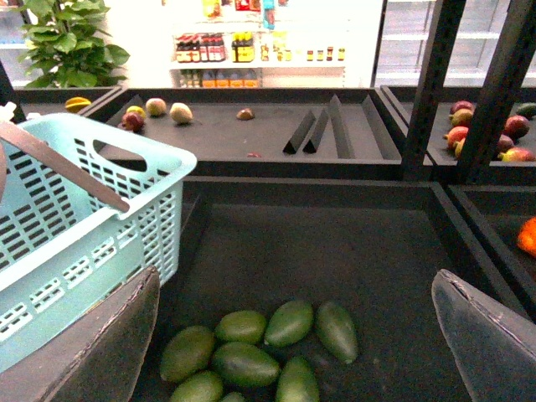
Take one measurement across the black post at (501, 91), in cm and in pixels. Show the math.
Actual span ~ 6.8 cm
Edge pixels: (484, 86), (516, 97)
Span in pixels = sqrt((516 - 484)**2 + (97 - 86)**2) = 34 px
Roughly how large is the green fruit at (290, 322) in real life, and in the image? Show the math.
Actual span ~ 8.2 cm
Edge pixels: (279, 346), (302, 300)
Span in pixels = sqrt((302 - 279)**2 + (346 - 300)**2) = 51 px
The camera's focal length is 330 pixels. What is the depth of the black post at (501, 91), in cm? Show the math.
Distance = focal length * actual span / span in pixels = 330 * 6.8 / 34 = 66.0 cm
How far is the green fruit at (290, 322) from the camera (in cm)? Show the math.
Distance = focal length * actual span / span in pixels = 330 * 8.2 / 51 = 53.1 cm
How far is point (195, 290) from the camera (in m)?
0.613
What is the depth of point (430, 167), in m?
0.869
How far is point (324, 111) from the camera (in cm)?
137.8
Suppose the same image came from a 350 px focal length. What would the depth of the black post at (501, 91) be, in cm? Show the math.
Distance = focal length * actual span / span in pixels = 350 * 6.8 / 34 = 70.0 cm
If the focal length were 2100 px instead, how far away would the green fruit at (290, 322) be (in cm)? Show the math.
Distance = focal length * actual span / span in pixels = 2100 * 8.2 / 51 = 337.6 cm
